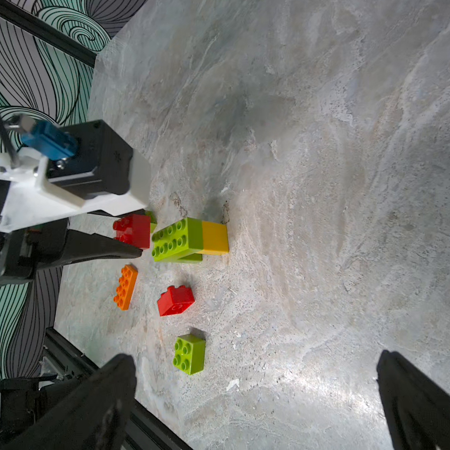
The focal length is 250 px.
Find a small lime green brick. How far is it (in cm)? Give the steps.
Location: (188, 361)
Edges: (175, 353), (204, 355)
Size in the image = √((204 - 175)² + (355 - 353)²) = 29 px
Physical size ≈ 3.5 cm
Depth = focal length · physical size / size in the image = 250 · 3.5 / 29 = 30.2 cm
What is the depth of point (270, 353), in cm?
24.1
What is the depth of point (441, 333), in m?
0.165
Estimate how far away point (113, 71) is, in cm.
57.5
